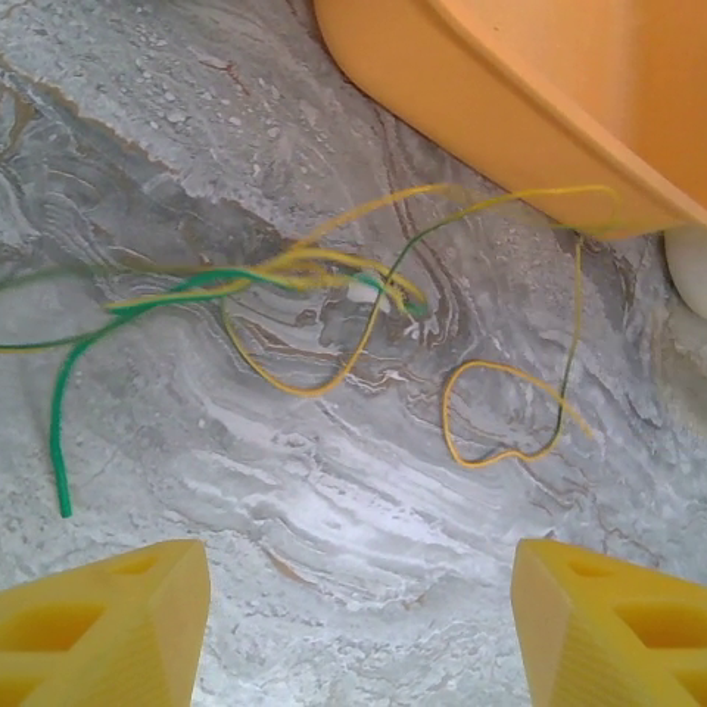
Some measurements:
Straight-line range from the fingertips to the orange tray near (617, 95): 37.2cm.
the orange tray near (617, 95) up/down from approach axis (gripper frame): Up: 6.4cm.
